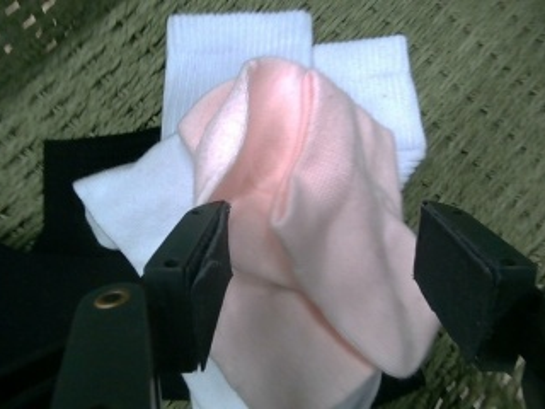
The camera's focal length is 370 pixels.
Ranking the spot at 143,200 and the spot at 210,247 by depth, the farther comes out as the spot at 143,200.
By my estimate, the spot at 16,176 is 17.7 cm from the camera.
Relative to the camera, the spot at 220,29 sits at a depth of 17.6 cm.
The spot at 143,200 and the spot at 16,176 sit about 7.5 cm from each other.
The depth of the spot at 327,307 is 10.0 cm.
